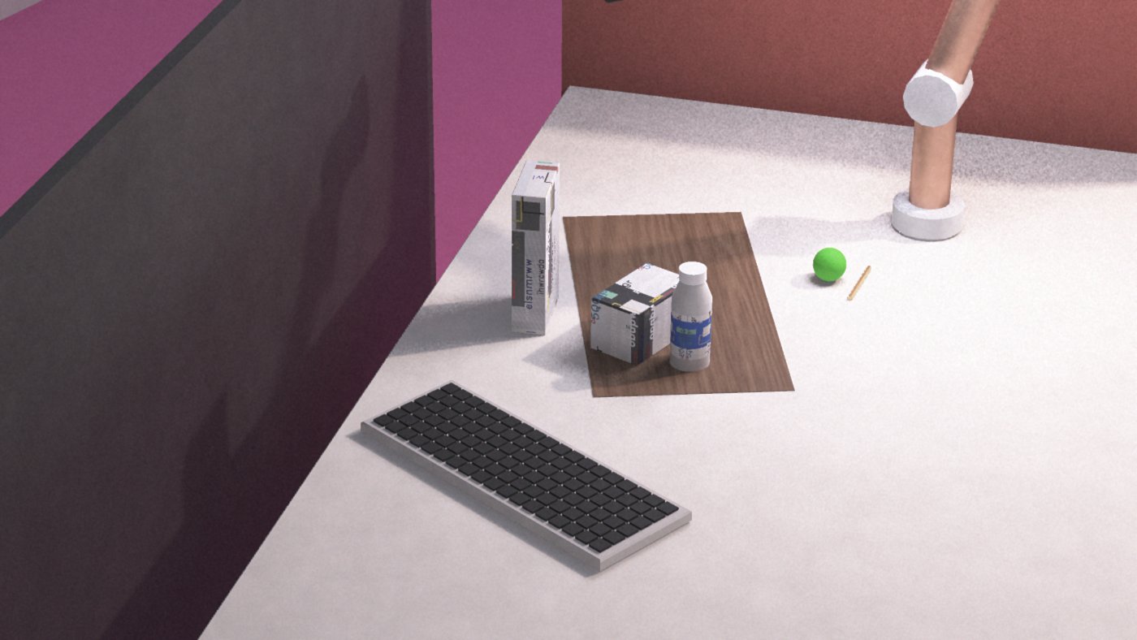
| distance camera to the point at (520, 204) (feet) | 9 |
| depth reading for the ball at (829, 264) (feet) | 10 |
| the point at (409, 427) → the bottle at (691, 319) length (feet) | 1 |
| viewer distance to the box at (634, 314) (feet) | 9 |
| measured distance the box at (634, 314) to the ball at (829, 264) (feet) | 1 |
| the point at (884, 252) depth (from camera) (feet) | 10 |
